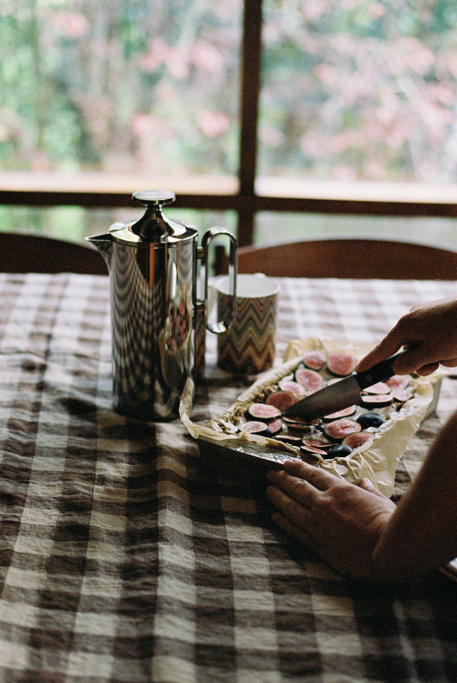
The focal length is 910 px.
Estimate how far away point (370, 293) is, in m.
1.390
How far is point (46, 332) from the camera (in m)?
1.228
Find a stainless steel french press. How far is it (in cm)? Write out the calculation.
Pixel: (158, 306)
Endpoints: (154, 419), (164, 192)
Size in the image = √((164 - 154)² + (419 - 192)²) = 227 px
Real size ≈ 24.7 cm
Depth = focal length × real size / size in the image = 910 × 24.7 / 227 = 99.0 cm
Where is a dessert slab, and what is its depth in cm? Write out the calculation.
Pixel: (276, 452)
Endpoints: (186, 425), (432, 411)
Size in the image = √((432 - 186)² + (425 - 411)²) = 246 px
Real size ≈ 25.7 cm
Depth = focal length × real size / size in the image = 910 × 25.7 / 246 = 95.1 cm
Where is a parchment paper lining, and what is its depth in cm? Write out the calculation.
Pixel: (362, 456)
Endpoints: (182, 399), (415, 429)
Size in the image = √((415 - 182)² + (429 - 399)²) = 235 px
Real size ≈ 25.0 cm
Depth = focal length × real size / size in the image = 910 × 25.0 / 235 = 96.8 cm
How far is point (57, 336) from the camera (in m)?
1.214
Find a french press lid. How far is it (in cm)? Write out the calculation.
Pixel: (152, 220)
Endpoints: (111, 225), (195, 227)
Size in the image = √((195 - 111)² + (227 - 225)²) = 84 px
Real size ≈ 8.9 cm
Depth = focal length × real size / size in the image = 910 × 8.9 / 84 = 96.4 cm
